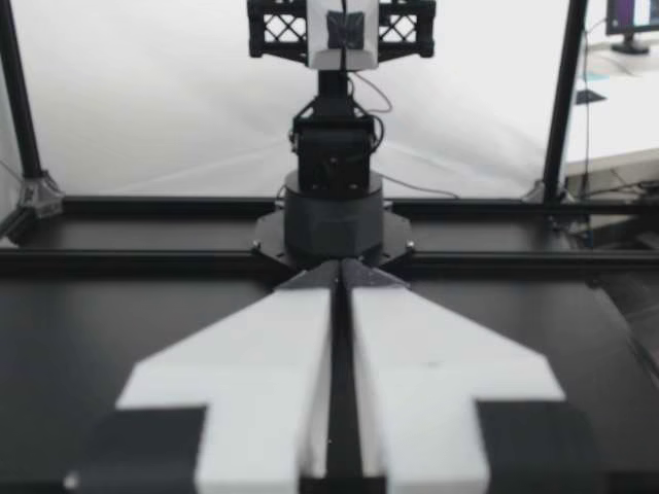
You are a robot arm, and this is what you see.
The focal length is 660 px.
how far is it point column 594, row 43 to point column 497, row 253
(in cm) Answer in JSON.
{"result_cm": 149.4}
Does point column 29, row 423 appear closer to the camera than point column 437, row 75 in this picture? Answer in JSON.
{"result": true}
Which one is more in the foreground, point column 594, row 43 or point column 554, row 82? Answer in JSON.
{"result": "point column 554, row 82"}
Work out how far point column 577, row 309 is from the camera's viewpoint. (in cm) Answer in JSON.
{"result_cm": 72.1}
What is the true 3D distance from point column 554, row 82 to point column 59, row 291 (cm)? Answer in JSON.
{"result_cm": 74.7}
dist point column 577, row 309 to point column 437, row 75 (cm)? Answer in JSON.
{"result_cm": 48.4}
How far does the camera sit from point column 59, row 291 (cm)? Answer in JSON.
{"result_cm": 75.2}
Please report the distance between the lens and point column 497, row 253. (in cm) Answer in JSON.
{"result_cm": 80.3}
